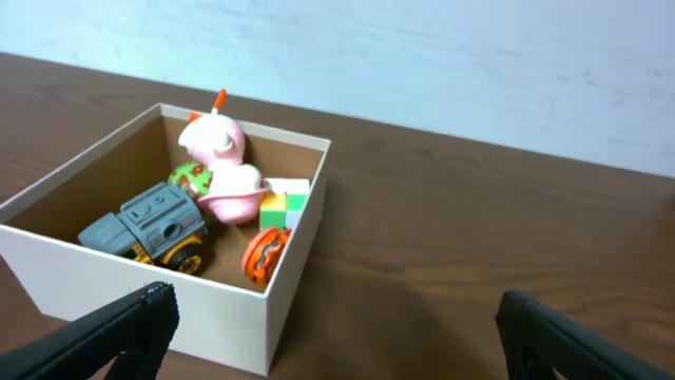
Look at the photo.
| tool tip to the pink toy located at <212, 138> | 9 inches |
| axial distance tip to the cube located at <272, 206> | 8 inches |
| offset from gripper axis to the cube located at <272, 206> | left: 2 inches, down: 3 inches |
